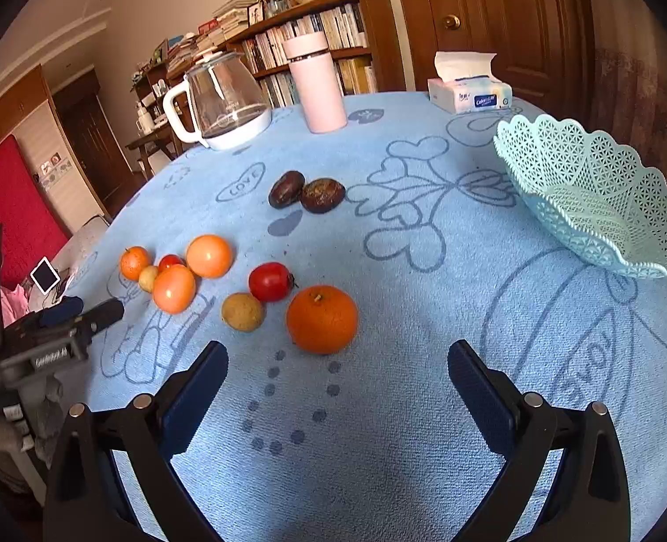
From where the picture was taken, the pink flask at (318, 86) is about 32.4 cm away.
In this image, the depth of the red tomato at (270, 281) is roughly 17.2 cm.
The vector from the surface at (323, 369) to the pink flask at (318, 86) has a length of 36.7 cm.
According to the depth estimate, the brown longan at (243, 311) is 16.3 cm from the camera.
